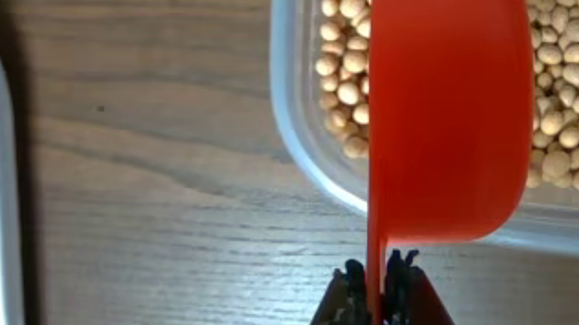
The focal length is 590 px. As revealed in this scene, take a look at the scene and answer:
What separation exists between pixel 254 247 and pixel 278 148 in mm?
45

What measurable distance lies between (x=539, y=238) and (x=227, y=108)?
0.14 metres

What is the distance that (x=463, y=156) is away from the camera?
9.0 cm

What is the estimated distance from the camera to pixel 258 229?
0.852 ft

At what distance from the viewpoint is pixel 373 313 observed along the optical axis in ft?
0.27

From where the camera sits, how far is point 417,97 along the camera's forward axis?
0.294ft

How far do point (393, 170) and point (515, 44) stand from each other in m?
0.03

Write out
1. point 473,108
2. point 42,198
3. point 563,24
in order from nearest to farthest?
point 473,108 < point 563,24 < point 42,198

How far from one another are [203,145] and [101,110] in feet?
0.16

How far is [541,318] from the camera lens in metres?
0.23

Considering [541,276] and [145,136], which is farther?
[145,136]

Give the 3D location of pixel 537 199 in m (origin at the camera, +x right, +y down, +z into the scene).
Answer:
(0.074, 0.011, 0.170)

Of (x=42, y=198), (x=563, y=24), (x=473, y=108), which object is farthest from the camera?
(x=42, y=198)

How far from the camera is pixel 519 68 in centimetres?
9.0

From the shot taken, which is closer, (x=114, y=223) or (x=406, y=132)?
(x=406, y=132)

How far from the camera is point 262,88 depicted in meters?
0.24

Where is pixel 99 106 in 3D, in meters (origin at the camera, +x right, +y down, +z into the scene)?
(-0.081, -0.025, 0.267)

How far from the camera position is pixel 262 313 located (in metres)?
0.27

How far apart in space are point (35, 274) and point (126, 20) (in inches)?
5.00

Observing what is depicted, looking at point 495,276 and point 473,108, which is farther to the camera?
point 495,276

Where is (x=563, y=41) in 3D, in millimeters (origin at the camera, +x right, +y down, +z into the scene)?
(87, -38, 177)

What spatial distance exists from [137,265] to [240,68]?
0.10 meters

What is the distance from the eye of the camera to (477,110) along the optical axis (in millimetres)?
90
